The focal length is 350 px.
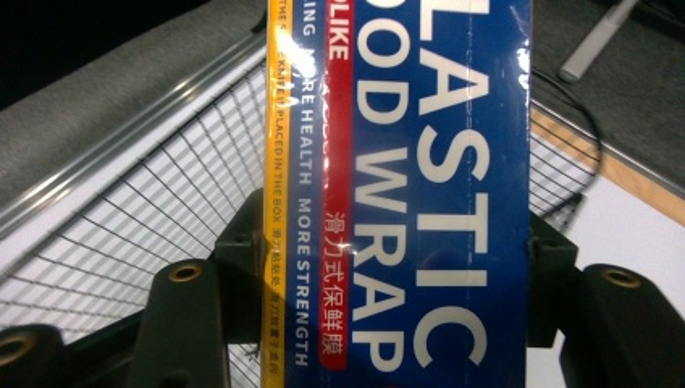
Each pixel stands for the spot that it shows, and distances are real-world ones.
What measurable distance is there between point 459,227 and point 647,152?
1.43m

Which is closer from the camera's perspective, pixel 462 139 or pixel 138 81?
pixel 462 139

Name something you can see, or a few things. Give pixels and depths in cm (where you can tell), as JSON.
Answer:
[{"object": "box", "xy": [420, 160], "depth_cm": 6.2}, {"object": "basket mesh", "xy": [144, 209]}]

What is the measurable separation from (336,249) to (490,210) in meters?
0.03

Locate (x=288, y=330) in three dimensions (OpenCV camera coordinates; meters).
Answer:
(-0.010, 0.025, 0.064)

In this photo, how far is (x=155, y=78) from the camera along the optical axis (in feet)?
3.65

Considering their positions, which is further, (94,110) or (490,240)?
(94,110)

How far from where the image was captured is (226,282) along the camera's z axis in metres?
0.06

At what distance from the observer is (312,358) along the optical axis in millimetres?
65

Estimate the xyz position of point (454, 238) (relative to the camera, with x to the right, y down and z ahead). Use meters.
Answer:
(0.020, 0.008, 0.062)

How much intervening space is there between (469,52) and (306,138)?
32 millimetres

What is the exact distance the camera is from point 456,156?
0.06m

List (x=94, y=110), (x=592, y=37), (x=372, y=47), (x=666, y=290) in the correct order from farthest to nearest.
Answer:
(x=592, y=37) → (x=94, y=110) → (x=666, y=290) → (x=372, y=47)

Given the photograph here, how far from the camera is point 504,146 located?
6.3 centimetres

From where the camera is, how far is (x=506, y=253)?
0.206ft

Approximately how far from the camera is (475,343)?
63 mm

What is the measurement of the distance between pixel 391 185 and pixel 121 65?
1.35 meters

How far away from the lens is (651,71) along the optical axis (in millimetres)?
1249
